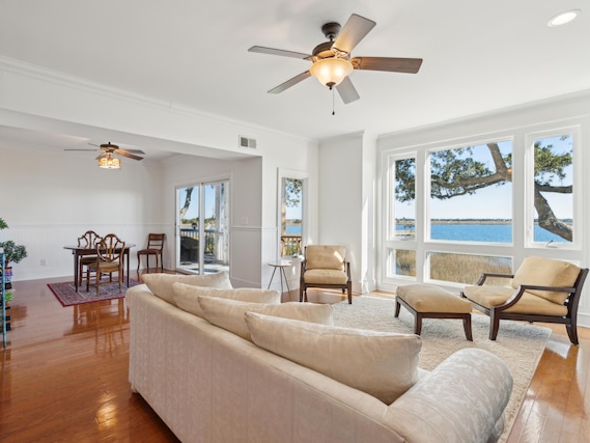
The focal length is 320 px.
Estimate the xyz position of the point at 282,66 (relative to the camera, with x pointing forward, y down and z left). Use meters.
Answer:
(3.13, -1.52, 0.13)

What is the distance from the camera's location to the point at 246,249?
555 cm

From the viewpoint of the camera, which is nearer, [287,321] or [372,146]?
[287,321]

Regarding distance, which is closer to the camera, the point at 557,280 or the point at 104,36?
the point at 104,36

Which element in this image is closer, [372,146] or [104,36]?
[104,36]

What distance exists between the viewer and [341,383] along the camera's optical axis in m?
1.04

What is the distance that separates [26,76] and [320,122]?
358 centimetres

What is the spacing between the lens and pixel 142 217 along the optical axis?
26.0 ft

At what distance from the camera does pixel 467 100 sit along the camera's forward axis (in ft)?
13.4

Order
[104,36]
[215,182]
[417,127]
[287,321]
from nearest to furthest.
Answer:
[287,321] < [104,36] < [417,127] < [215,182]

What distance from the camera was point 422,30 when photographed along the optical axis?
8.45ft

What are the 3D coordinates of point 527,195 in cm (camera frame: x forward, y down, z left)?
(437, -35, -310)

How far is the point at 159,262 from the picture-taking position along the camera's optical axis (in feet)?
26.7

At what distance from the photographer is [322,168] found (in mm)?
6044

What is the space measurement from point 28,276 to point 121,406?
5822 mm

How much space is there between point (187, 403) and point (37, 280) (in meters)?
6.34

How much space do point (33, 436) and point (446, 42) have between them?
158 inches

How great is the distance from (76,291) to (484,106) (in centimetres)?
678

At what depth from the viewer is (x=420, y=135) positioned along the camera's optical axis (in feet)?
17.3

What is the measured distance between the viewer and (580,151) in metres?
3.99

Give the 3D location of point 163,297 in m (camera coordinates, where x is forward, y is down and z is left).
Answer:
(2.03, 0.49, 0.85)

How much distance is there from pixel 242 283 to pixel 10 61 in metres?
4.15

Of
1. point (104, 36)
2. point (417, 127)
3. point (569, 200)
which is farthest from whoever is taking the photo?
point (417, 127)
